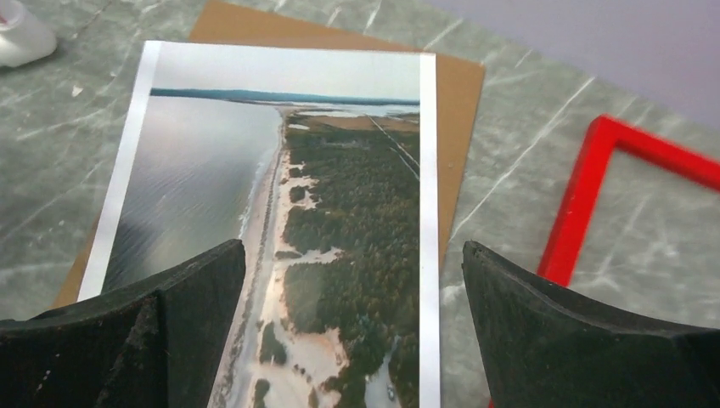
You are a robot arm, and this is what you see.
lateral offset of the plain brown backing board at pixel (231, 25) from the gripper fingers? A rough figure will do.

left by 0.14 meters

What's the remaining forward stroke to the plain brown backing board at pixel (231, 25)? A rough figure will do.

0.31 meters

